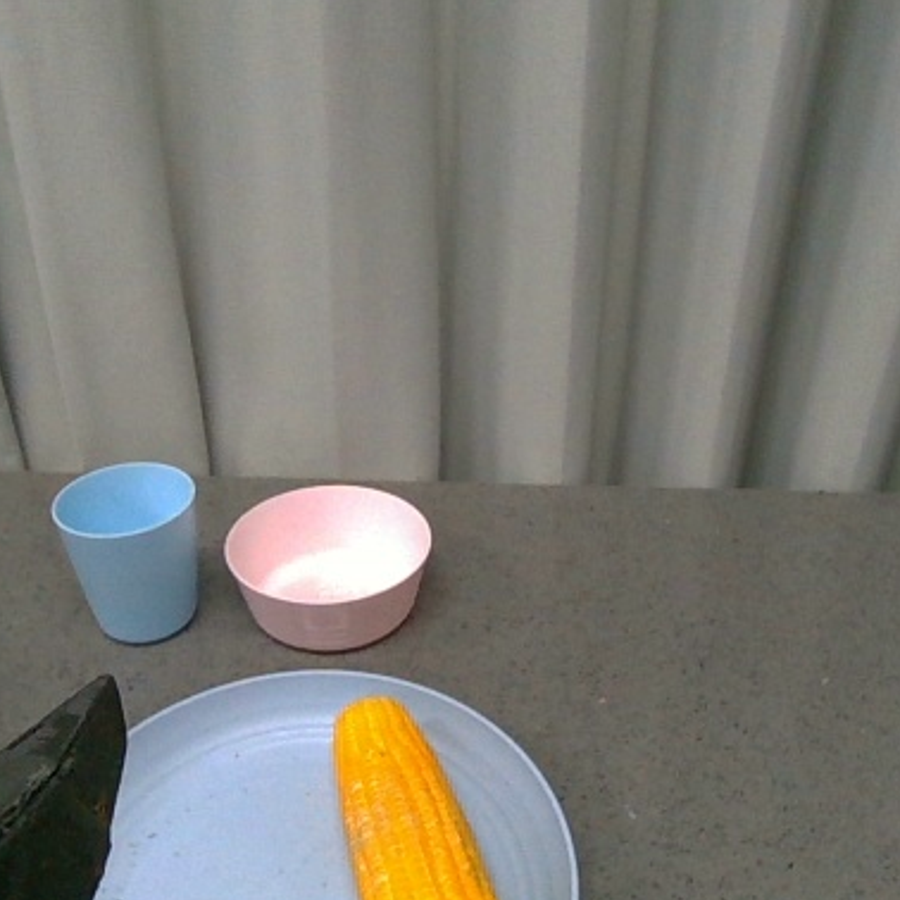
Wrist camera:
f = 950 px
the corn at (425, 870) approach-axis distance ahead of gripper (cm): 16.0
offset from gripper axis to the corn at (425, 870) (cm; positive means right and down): -0.7, 23.3
